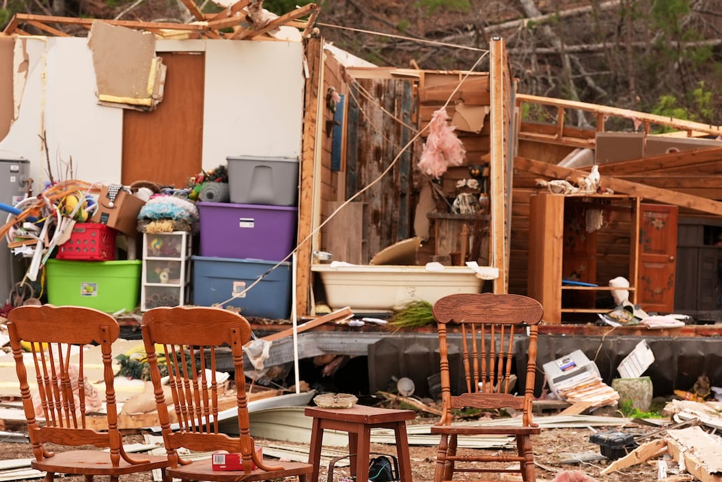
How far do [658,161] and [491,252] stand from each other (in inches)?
278

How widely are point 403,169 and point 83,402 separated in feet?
51.8

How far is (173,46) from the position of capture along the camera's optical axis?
2027cm

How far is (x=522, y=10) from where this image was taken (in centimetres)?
4366

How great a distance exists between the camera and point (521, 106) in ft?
104

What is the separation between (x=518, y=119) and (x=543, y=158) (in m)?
1.53

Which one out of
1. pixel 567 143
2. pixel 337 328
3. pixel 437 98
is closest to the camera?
pixel 337 328

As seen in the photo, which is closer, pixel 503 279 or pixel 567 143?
pixel 503 279

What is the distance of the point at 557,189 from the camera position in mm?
19622

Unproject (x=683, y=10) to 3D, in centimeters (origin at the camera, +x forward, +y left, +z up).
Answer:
(3658, -489, 349)

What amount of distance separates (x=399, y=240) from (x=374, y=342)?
580 centimetres

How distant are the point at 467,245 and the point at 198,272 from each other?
303 centimetres

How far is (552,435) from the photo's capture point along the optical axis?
16.0 m

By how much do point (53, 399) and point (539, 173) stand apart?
43.8 feet

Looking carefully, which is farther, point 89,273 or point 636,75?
point 636,75

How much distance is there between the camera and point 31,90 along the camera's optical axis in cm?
2044

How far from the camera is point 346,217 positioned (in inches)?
834

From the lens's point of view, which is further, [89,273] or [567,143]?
[567,143]

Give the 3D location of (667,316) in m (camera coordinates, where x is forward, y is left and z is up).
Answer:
(19.38, -2.46, -0.61)

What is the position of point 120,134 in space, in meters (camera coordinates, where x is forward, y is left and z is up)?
(20.34, 2.02, 0.89)

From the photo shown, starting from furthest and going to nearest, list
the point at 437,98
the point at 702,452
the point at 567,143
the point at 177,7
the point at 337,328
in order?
the point at 177,7 → the point at 567,143 → the point at 437,98 → the point at 337,328 → the point at 702,452

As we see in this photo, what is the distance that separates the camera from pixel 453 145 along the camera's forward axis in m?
21.7

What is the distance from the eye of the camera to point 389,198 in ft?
77.8
